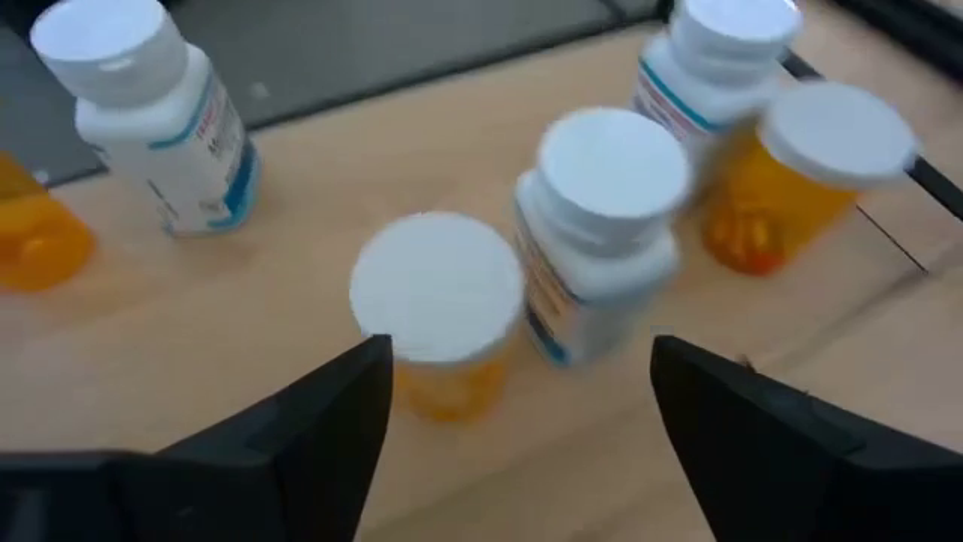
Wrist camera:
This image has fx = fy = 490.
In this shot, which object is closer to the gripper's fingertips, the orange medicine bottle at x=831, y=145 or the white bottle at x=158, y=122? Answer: orange medicine bottle
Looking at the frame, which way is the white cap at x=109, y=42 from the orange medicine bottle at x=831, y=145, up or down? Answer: up
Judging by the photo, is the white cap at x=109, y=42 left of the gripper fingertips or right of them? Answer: left
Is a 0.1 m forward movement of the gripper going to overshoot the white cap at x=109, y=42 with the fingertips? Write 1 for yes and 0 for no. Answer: 1
